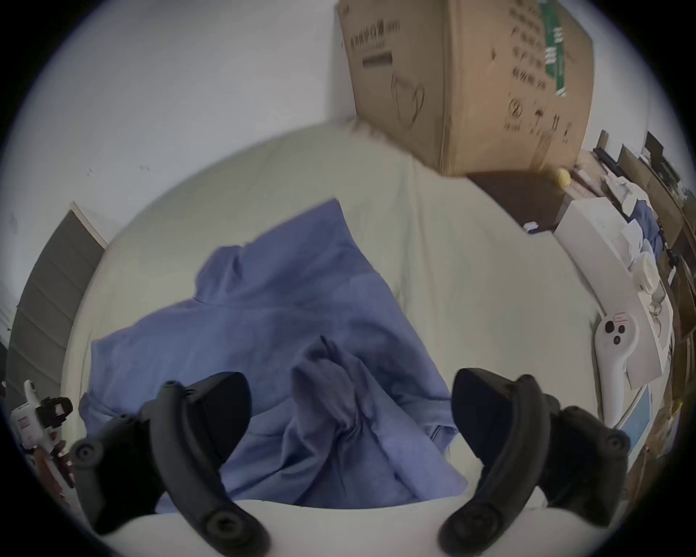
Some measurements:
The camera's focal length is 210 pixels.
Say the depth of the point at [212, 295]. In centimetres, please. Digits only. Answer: 20.9
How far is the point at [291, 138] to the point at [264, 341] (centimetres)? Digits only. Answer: 64.3
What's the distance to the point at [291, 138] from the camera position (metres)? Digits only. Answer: 0.559
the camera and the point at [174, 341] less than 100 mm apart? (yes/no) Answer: No.
